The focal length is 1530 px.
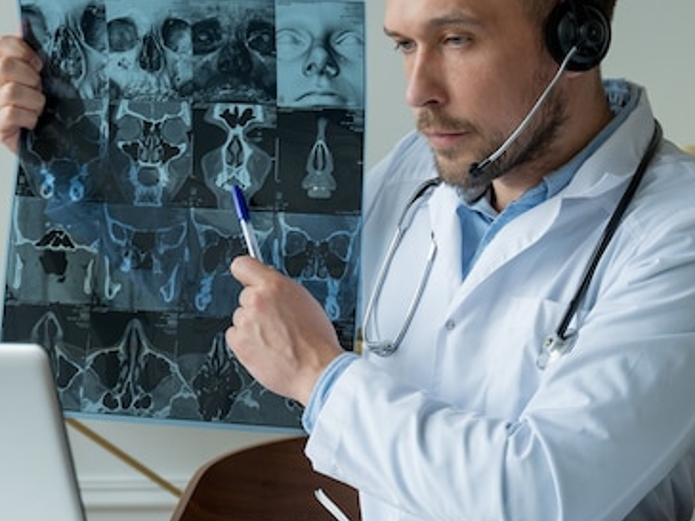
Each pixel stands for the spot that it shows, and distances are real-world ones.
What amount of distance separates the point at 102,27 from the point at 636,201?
71 centimetres

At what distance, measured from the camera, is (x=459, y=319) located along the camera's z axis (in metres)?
1.85

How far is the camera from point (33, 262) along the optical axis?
2.02 meters

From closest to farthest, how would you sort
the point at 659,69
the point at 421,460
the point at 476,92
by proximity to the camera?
the point at 421,460 → the point at 476,92 → the point at 659,69

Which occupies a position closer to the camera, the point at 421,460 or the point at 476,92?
the point at 421,460

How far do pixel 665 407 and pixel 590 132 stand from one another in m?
0.49

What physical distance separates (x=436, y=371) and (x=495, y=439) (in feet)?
1.12

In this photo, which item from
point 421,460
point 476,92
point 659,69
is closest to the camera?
point 421,460

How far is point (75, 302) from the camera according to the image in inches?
79.1

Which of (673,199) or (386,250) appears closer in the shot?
(673,199)

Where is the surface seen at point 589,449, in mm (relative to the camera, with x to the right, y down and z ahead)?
(243, 191, 1555)

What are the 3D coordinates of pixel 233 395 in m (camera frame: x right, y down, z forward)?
(-0.15, 0.18, 2.03)

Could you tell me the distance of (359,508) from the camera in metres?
2.24

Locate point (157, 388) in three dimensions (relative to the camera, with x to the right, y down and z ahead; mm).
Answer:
(-251, 169, 2020)

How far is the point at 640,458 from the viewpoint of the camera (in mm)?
1584

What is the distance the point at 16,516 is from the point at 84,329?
2.92 feet

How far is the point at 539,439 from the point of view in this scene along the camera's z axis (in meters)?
1.55

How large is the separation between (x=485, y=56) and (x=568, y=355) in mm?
405

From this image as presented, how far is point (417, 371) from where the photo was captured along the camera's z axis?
192 centimetres

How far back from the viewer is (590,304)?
1.78 meters

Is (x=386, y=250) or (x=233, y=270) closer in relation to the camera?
(x=233, y=270)

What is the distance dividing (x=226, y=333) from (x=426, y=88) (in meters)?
0.39

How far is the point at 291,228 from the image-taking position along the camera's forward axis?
195cm
